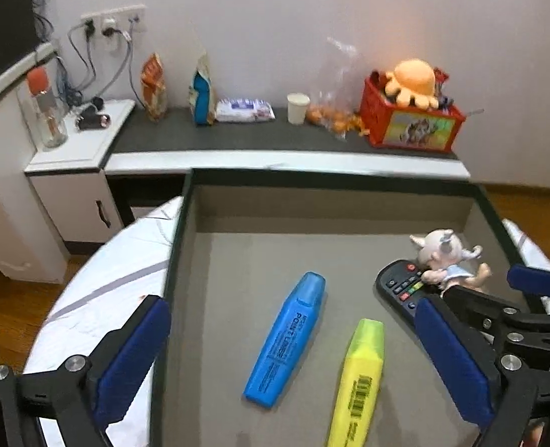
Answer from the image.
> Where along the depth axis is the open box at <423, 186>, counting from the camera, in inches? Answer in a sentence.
The estimated depth of the open box at <423, 186> from the camera is 10.3 in.
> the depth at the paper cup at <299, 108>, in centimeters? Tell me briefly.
The depth of the paper cup at <299, 108> is 96.3 cm.
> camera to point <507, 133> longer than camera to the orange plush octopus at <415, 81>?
yes
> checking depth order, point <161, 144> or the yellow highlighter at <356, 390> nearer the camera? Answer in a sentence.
Weighing point <161, 144> against the yellow highlighter at <356, 390> for camera distance, the nearer is the yellow highlighter at <356, 390>.
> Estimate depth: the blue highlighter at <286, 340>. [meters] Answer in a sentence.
The camera is separated from the blue highlighter at <286, 340> by 0.195 m.
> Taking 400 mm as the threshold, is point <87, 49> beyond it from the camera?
yes
